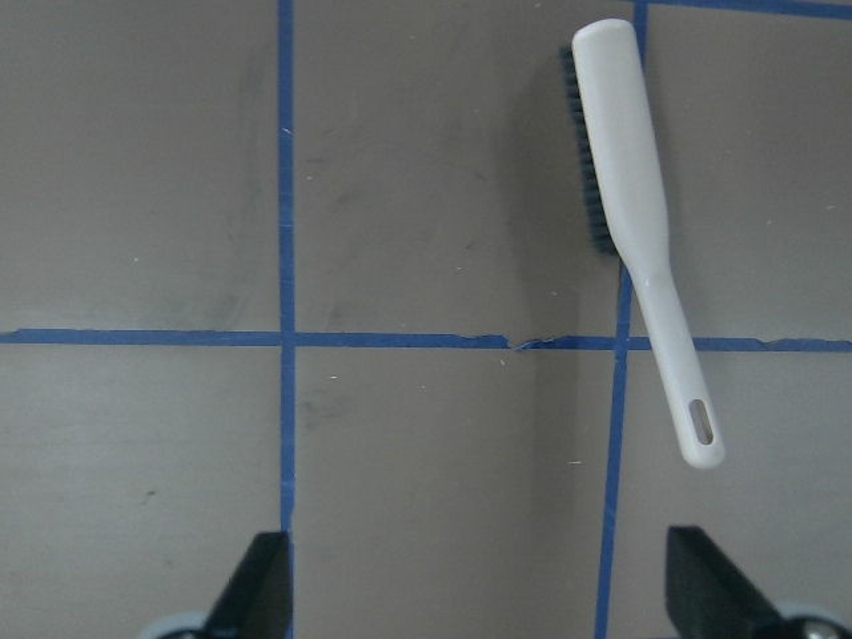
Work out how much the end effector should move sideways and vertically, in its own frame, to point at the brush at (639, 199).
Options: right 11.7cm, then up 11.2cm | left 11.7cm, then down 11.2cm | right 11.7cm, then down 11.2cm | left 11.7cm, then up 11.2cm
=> right 11.7cm, then up 11.2cm
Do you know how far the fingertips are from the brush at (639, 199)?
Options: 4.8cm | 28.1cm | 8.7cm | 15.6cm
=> 28.1cm
